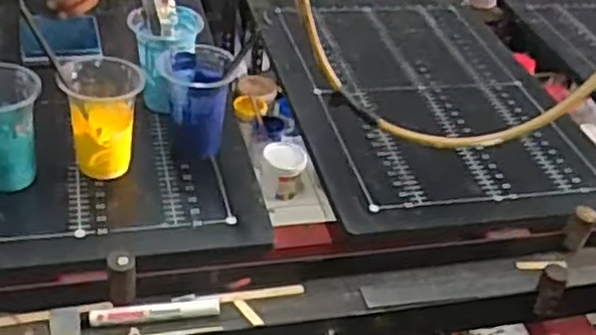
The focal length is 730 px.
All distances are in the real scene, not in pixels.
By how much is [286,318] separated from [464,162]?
0.380 meters

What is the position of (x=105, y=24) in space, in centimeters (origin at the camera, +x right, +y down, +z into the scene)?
(-30.8, -22.8, 117.0)

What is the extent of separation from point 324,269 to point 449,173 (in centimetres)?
28.0

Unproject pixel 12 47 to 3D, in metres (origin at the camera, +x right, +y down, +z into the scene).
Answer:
(-0.412, -0.173, 1.056)

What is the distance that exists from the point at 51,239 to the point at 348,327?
324 mm

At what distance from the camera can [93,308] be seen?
26.34 inches

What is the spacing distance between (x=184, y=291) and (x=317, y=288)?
13.6 centimetres

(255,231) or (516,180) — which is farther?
(516,180)

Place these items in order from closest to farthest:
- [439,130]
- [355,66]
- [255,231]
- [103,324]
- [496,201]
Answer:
1. [103,324]
2. [255,231]
3. [496,201]
4. [439,130]
5. [355,66]

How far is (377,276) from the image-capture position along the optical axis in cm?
76.4

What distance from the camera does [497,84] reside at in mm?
1147

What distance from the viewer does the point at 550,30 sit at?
1.311 meters

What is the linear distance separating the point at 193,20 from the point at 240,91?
1612 millimetres

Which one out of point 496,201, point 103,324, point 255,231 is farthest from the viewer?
point 496,201

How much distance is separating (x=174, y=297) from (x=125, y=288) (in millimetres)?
48

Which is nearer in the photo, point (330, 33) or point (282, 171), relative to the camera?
point (330, 33)

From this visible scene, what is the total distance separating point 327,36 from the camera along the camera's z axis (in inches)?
46.19

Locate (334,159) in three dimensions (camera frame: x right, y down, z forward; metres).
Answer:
(0.047, -0.010, 0.923)

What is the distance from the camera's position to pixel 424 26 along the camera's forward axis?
1.284m

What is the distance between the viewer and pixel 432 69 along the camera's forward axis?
115.3 centimetres

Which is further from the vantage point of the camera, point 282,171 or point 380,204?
point 282,171

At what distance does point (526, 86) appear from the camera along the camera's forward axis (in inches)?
45.27

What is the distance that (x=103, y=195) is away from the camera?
815 mm
